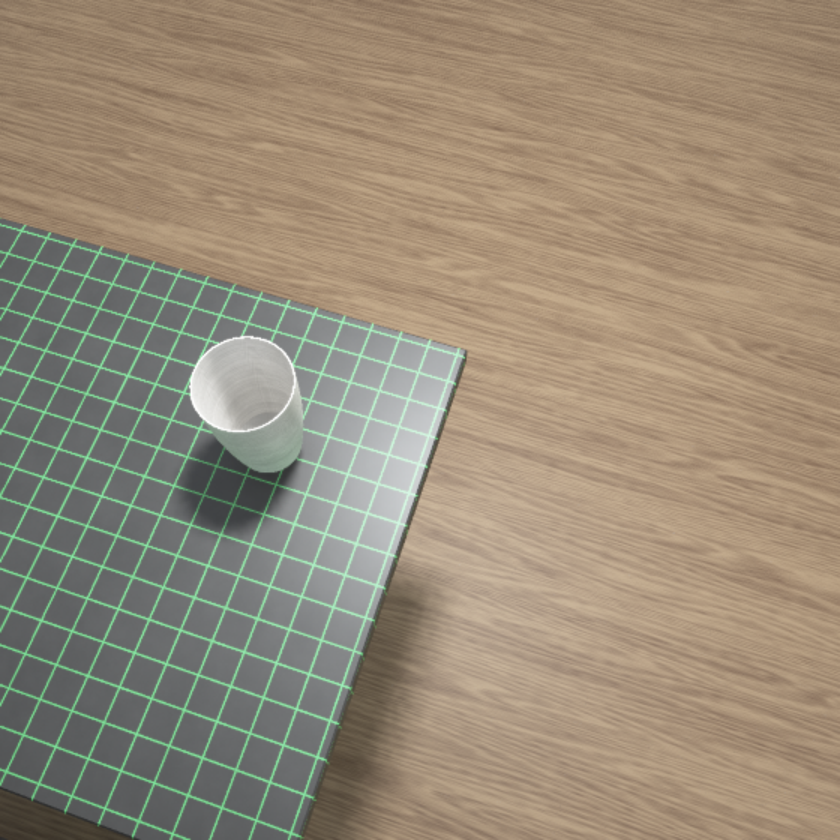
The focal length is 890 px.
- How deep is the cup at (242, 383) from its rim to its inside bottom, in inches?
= 5
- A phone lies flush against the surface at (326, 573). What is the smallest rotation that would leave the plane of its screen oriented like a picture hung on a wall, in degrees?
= 90
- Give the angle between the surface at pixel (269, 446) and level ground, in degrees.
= 87
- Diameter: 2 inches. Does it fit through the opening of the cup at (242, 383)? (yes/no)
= yes
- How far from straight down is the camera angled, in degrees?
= 23
